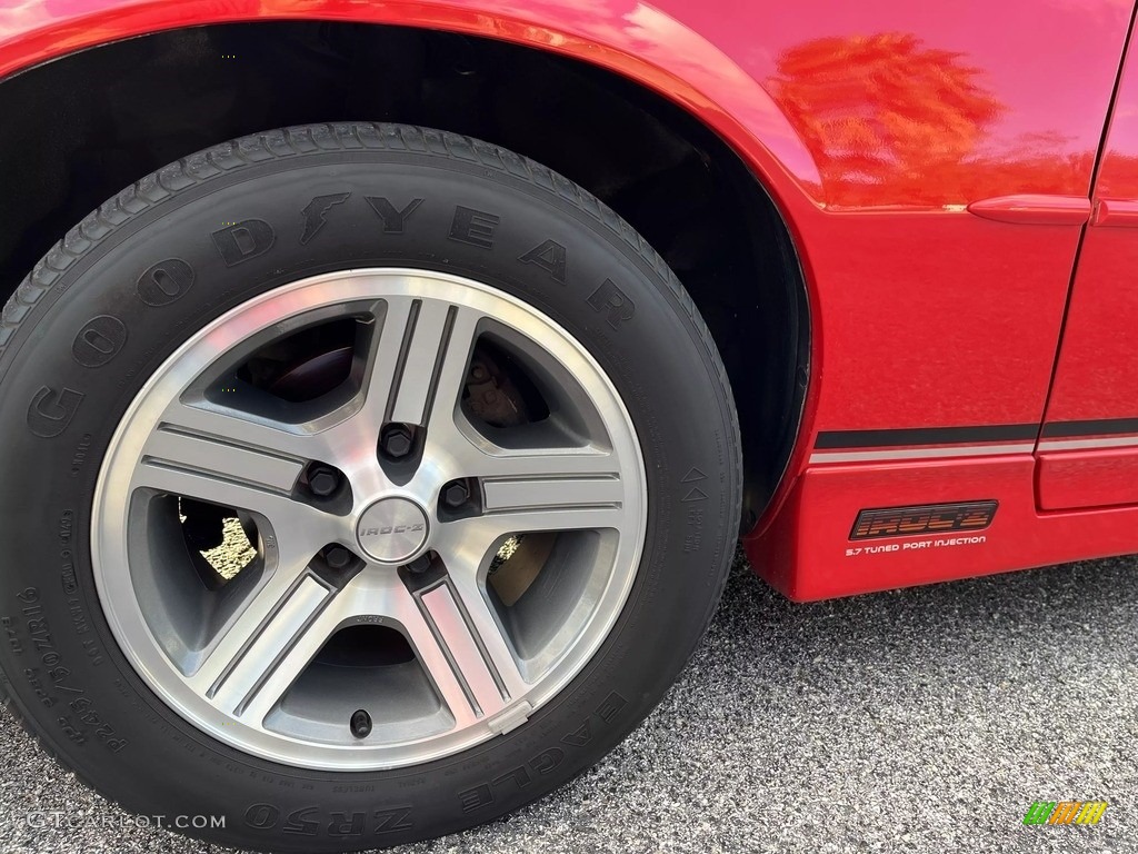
From the viewpoint of this photo, the wheel center cap is 43 inches away.
